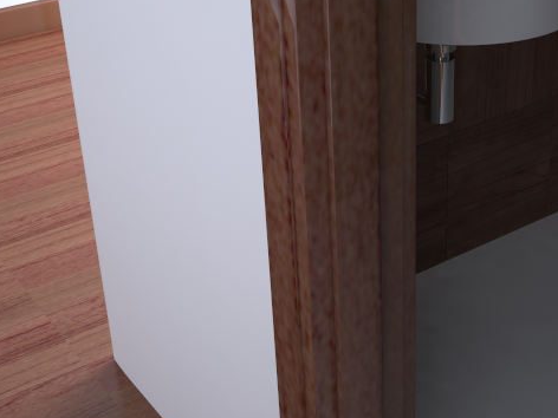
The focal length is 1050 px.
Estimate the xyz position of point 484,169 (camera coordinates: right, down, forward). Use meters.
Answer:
(0.45, -0.09, 2.30)

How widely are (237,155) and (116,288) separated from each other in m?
0.69

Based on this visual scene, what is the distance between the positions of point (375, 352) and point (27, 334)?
1.14 meters

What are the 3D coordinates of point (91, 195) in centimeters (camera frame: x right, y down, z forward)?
(-33, -3, 191)

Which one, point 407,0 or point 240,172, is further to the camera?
point 240,172

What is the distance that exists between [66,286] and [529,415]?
104 centimetres

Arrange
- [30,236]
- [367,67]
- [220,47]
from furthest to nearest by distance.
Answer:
1. [30,236]
2. [220,47]
3. [367,67]

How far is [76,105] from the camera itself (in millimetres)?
1828

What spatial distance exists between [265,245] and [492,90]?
1026 millimetres

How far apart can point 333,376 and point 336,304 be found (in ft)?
0.35

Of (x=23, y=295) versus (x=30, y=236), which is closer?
(x=23, y=295)

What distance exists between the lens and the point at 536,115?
2320mm

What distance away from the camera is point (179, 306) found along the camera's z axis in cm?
170

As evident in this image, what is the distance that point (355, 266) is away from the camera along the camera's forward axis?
1182 mm

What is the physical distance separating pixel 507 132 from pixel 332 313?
1.21 m

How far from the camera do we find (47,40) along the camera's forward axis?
3.72 m

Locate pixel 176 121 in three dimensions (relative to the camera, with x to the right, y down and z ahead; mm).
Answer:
(-142, -123, 1471)

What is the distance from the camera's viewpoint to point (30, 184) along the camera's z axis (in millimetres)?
2778

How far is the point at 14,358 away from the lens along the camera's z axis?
2139 mm

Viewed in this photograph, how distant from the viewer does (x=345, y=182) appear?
44.2 inches

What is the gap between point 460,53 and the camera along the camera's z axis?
2116 mm

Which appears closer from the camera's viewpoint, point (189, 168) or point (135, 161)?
point (189, 168)

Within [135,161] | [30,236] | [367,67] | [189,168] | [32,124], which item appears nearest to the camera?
[367,67]
